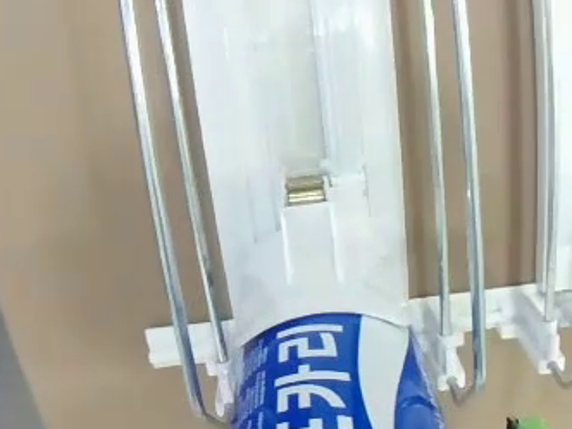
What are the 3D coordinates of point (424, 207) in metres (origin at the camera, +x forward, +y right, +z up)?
(0.216, 0.048, 0.003)

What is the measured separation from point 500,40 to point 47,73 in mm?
155

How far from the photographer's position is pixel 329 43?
0.639ft

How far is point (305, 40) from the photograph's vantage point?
0.639 feet

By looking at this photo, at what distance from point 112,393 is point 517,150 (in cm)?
18.5

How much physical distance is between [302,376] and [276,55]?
4.28 inches

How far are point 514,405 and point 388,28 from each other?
164 millimetres

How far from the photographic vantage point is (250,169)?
0.21 meters

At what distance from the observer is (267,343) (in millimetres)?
146

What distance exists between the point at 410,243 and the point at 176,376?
0.11 m

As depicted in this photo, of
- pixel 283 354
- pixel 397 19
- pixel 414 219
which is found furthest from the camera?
pixel 414 219

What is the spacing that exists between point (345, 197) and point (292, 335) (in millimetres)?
73

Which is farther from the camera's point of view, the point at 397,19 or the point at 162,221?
the point at 162,221

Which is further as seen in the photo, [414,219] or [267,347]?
[414,219]

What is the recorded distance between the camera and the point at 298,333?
0.14 m

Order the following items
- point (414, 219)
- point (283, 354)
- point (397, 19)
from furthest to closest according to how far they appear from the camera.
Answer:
1. point (414, 219)
2. point (397, 19)
3. point (283, 354)

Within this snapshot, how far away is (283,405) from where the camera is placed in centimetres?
12.1

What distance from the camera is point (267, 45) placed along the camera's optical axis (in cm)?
19.5

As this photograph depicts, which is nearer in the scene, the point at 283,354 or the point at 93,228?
the point at 283,354

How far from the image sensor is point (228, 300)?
22.9 cm

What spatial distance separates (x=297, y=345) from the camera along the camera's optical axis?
13.9 cm

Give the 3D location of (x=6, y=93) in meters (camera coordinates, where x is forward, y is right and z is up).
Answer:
(0.207, -0.100, 0.044)

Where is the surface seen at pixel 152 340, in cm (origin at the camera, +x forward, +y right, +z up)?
(23.5, -5.2, -4.8)
